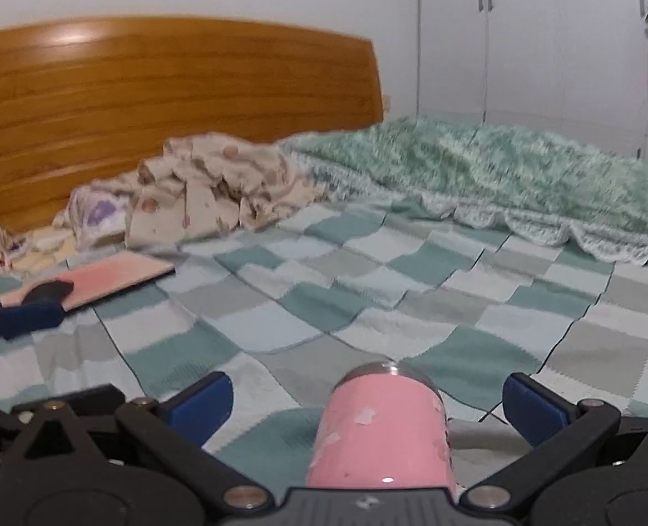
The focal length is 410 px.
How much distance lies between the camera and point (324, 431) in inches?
8.66

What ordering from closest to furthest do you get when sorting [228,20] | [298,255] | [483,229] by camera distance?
[298,255]
[483,229]
[228,20]

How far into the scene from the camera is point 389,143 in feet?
3.716

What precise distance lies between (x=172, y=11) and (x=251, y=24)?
0.975ft

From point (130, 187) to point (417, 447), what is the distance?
0.797 metres

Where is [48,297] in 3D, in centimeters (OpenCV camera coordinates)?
(-37.0, 4.2, 46.2)

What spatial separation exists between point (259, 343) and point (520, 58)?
6.485 feet

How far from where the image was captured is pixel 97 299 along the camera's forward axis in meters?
0.518

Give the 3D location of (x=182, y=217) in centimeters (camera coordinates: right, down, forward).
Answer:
(-28.0, -9.1, 78.2)

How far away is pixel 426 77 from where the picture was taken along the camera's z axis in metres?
2.129

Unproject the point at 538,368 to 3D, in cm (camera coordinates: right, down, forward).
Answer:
(19.7, 9.8, 33.8)

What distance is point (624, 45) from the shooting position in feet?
4.234

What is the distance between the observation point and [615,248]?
595mm

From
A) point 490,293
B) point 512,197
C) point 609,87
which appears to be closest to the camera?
point 490,293

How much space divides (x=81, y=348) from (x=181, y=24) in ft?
3.820

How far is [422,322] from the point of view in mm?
434

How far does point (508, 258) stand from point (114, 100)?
1133 mm

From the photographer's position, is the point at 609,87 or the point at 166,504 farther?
the point at 609,87

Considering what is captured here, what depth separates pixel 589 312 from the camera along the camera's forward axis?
425 millimetres

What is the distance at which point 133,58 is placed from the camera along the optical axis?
1.061 metres

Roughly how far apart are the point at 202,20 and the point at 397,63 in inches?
46.95

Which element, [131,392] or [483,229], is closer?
[131,392]

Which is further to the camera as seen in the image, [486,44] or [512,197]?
[486,44]
